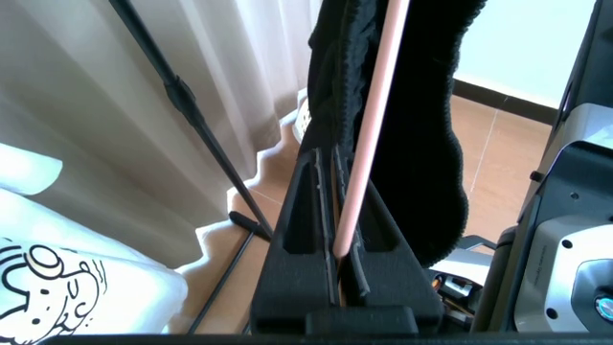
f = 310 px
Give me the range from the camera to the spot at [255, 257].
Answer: 47.3 inches
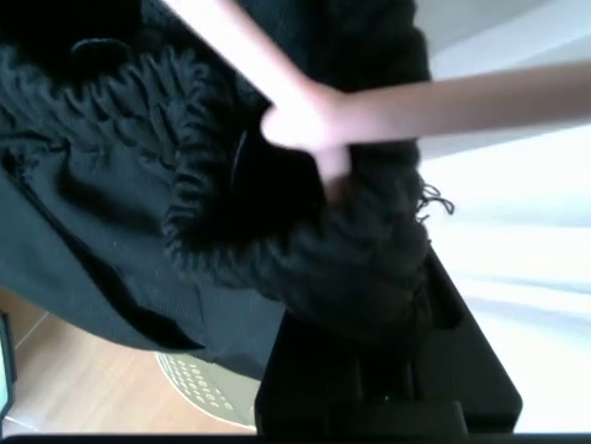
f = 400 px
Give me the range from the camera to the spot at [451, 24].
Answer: 17.2 inches
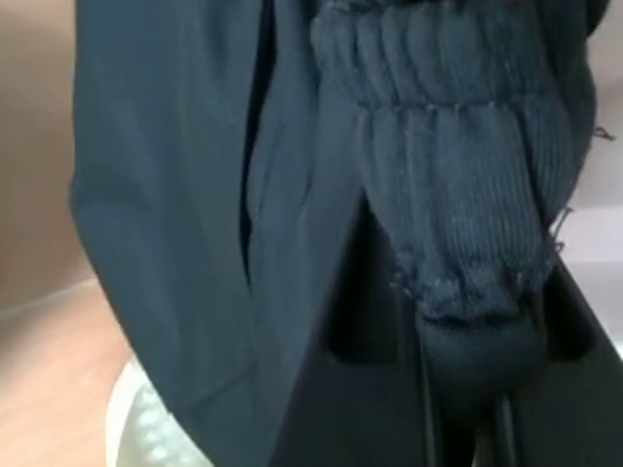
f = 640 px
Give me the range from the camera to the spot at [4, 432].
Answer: 43.8 inches
